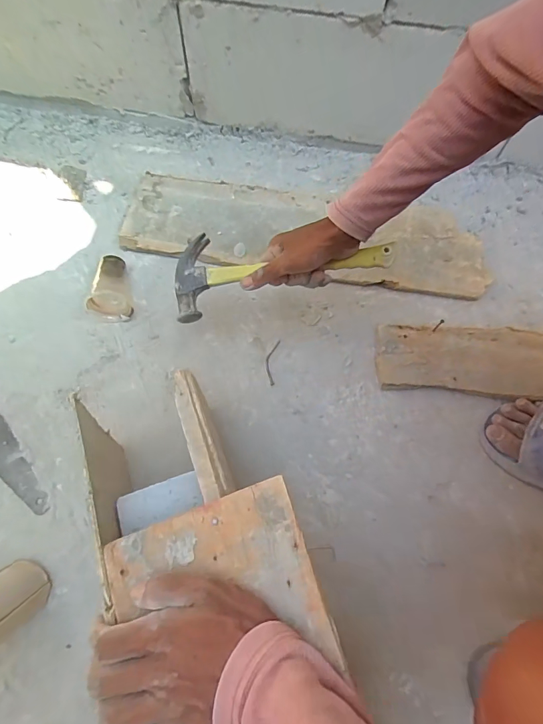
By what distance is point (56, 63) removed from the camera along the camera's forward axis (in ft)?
2.171

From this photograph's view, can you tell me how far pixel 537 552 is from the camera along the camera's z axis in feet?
1.597

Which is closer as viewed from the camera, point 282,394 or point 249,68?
point 282,394

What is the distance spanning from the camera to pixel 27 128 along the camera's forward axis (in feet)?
2.429

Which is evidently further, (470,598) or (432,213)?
(432,213)

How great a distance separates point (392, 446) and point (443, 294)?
0.886 ft

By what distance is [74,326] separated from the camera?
60.0 cm

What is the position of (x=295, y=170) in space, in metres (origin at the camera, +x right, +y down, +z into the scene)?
(0.046, -0.369, 0.737)

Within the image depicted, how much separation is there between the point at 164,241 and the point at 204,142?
0.262 m

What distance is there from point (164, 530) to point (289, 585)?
11.5cm

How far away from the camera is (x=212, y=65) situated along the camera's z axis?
0.639 meters

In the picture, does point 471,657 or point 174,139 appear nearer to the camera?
point 471,657

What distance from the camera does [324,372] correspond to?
1.926 ft

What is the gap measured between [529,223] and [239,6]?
60.1 centimetres

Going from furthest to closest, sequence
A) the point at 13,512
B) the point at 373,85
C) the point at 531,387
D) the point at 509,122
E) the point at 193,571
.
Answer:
1. the point at 373,85
2. the point at 531,387
3. the point at 13,512
4. the point at 509,122
5. the point at 193,571

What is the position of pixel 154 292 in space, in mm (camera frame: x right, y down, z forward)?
(-192, -114, 625)

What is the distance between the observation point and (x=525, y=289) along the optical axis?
64.5 cm

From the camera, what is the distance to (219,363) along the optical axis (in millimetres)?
584

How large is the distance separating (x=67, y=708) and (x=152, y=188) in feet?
2.411

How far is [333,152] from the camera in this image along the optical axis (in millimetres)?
760

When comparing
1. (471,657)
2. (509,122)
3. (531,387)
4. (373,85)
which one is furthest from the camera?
(373,85)

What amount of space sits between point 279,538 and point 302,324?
0.364 m

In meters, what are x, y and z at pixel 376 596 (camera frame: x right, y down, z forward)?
(0.130, 0.292, 0.477)
